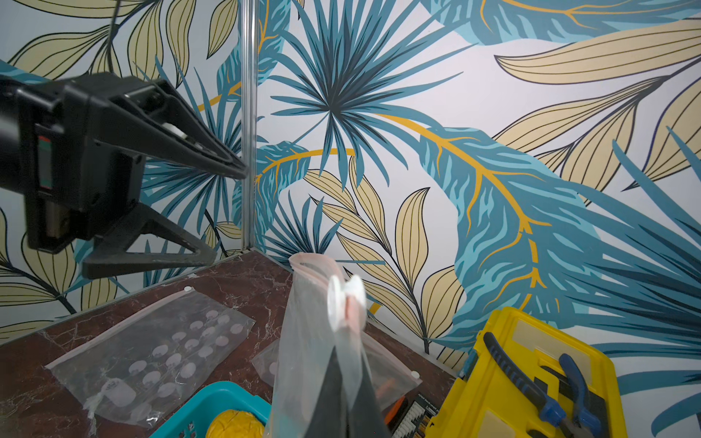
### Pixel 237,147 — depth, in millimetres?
789 mm.

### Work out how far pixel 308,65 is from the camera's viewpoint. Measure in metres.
Depth: 0.637 m.

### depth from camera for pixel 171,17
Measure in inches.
It's 21.9 in away.

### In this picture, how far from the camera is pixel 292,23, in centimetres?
It's about 63.8 cm away.

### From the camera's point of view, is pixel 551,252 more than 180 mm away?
Yes

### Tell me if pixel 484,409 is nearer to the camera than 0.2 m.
No

